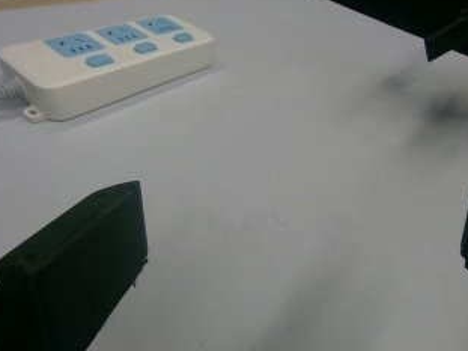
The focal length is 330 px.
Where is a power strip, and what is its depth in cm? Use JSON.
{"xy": [80, 70], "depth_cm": 23.8}
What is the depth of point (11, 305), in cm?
5.3
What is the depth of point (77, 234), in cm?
6.2
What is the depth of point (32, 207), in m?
0.186
